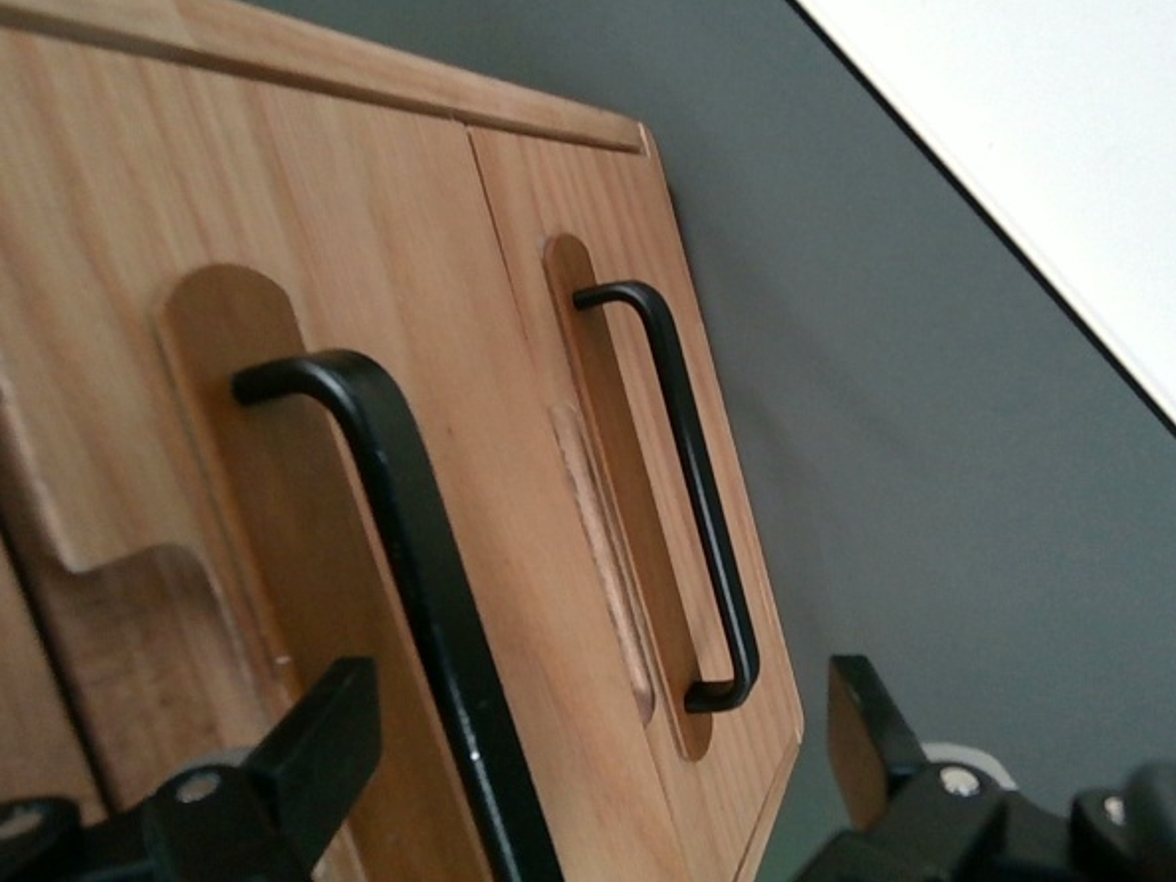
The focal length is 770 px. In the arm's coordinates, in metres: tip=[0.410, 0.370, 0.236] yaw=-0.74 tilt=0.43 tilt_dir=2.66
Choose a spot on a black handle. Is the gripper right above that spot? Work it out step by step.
Black handle: at (706, 694)
Going straight down, the gripper lands at: (837, 399)
Offset right in the image ≈ -0.023 m
Offset up in the image ≈ -0.091 m
Image right, in the arm's axes = (cos(yaw), sin(yaw)) = (cos(-0.74), sin(-0.74)) = (0.738, -0.674)
Image up, in the arm's axes = (-sin(yaw), cos(yaw)) = (0.674, 0.738)
Move = offset right × image right + offset up × image up = -0.023 × (0.738, -0.674) + (-0.091) × (0.674, 0.738) = (-0.078, -0.052) m
Target = tip + move = (0.410, 0.370) + (-0.078, -0.052) = (0.332, 0.318) m
Distance to move = √((-0.078)² + (-0.052)²) = 0.094 m
Lined up (within 0.02 m)? 0.094 ≥ 0.02, so no
